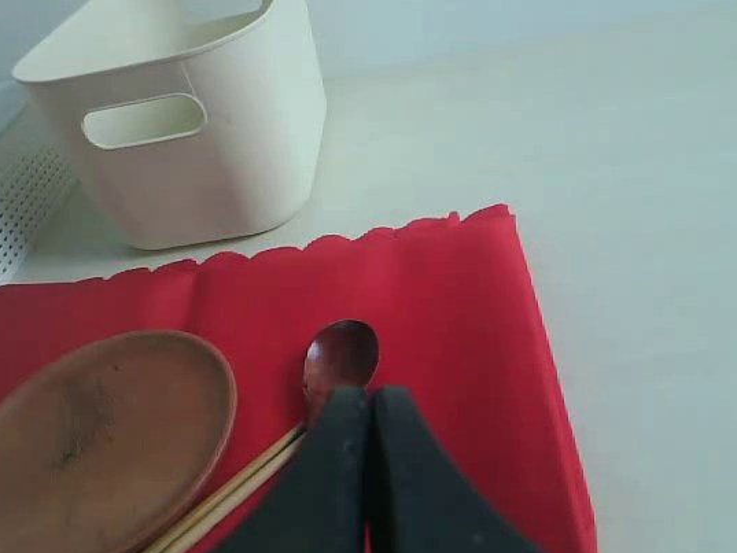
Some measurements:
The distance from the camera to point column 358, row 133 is 22.7 inches.
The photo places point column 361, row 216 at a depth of 18.8 inches.
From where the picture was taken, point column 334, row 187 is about 20.4 inches away.
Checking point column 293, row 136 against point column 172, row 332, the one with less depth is point column 172, row 332.
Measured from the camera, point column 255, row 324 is 15.9 inches away.
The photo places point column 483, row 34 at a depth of 25.7 inches.
